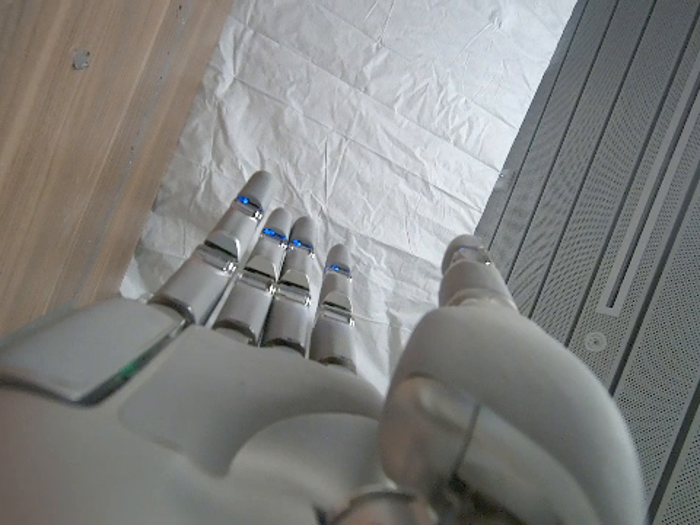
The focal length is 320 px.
What depth does the camera see the spot at pixel <88, 41> at? -> 0.27 meters
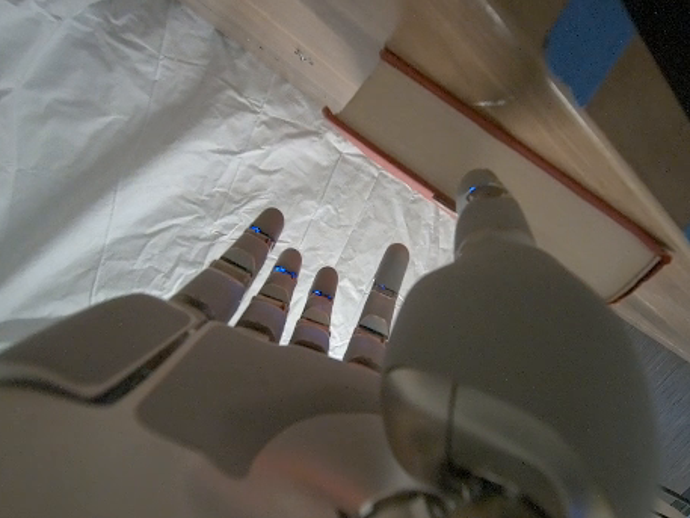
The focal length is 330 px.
What depth does the camera see the spot at pixel <115, 290> at? -> 0.82 meters
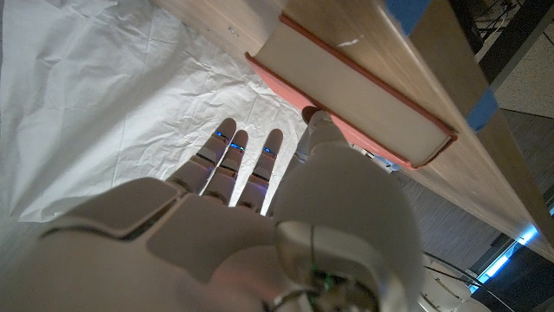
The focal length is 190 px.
What depth does the camera see the spot at pixel <93, 138> at? -> 0.69 meters
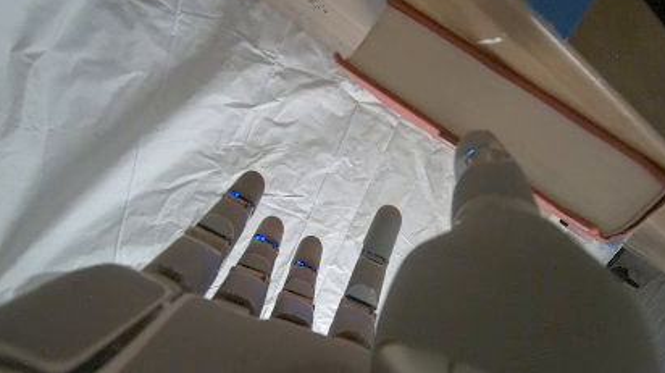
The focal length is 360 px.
What depth does the camera see the spot at pixel <175, 18> at? -> 0.76 meters
